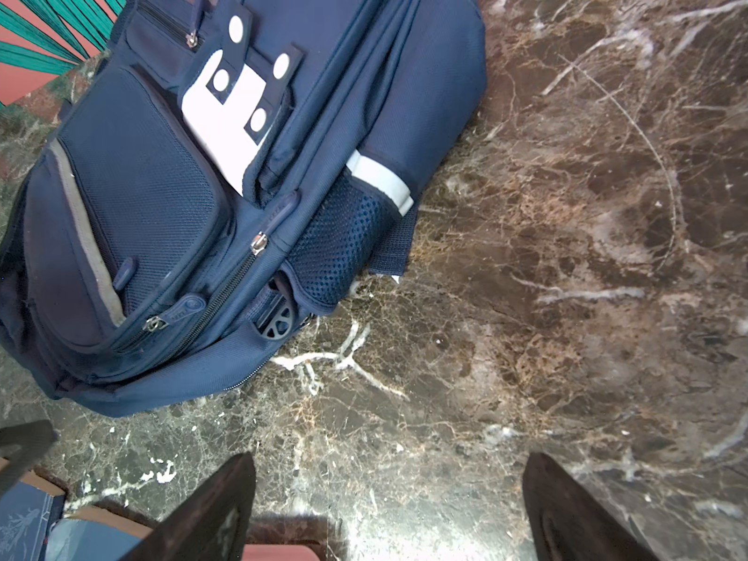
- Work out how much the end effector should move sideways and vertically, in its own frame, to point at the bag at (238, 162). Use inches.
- The sideways and vertical offset from the gripper's axis to the bag at (238, 162) is 3.7 in left and 2.6 in up.
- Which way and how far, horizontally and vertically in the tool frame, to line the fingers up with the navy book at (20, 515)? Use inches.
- The gripper should go 13.0 in left and 8.3 in down.
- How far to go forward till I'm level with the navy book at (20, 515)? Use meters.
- Approx. 0.110 m.
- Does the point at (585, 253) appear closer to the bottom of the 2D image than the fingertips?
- No.
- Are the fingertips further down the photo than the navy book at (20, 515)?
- No.
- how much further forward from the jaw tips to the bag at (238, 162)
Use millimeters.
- Approx. 159 mm.
